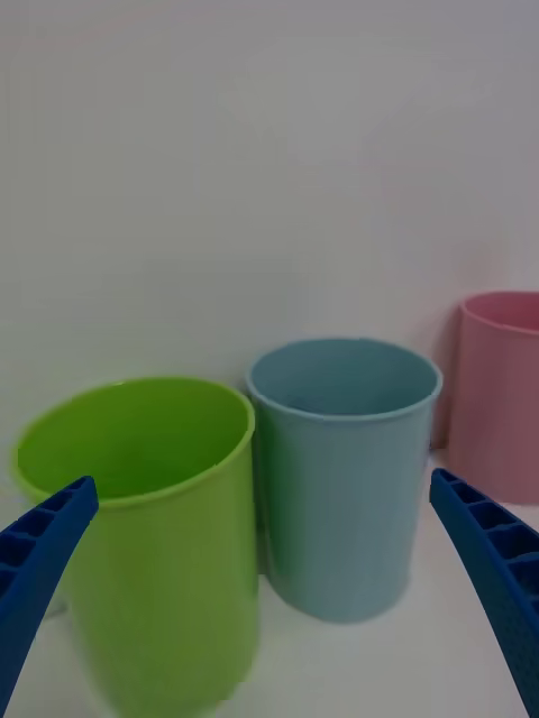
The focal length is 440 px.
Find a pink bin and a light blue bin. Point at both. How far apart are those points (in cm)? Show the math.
Pink bin: at (494, 420), depth ≈ 50.6 cm
Light blue bin: at (341, 450), depth ≈ 32.3 cm
Offset across the image ≈ 20.7 cm
Depth offset = 50.6 − 32.3 = 18.3 cm
Total distance = √(offset across the image² + depth offset²) = √(20.7² + 18.3²) = 27.6 cm
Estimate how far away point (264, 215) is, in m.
0.403
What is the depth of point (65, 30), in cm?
30.0
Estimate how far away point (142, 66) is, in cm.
32.9
